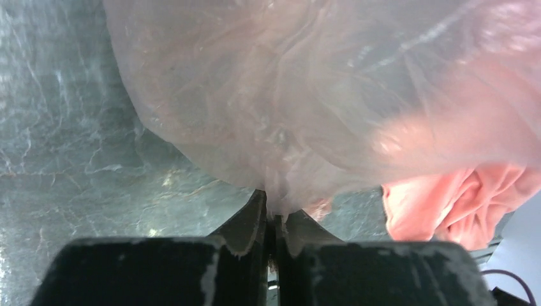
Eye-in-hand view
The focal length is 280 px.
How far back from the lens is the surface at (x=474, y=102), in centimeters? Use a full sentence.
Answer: From the viewpoint of this photo, the surface at (x=474, y=102) is 23.7 centimeters away.
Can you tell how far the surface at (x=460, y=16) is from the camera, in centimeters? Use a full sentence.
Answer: In camera coordinates, the surface at (x=460, y=16) has a depth of 20.5 centimeters.
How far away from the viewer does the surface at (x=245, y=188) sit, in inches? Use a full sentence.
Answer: The surface at (x=245, y=188) lies at roughly 6.9 inches from the camera.
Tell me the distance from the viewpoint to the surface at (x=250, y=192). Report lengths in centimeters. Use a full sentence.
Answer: From where the picture was taken, the surface at (x=250, y=192) is about 18.0 centimeters away.
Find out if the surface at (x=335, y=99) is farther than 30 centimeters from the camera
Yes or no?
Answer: No
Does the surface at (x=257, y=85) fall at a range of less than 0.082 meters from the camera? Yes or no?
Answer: No
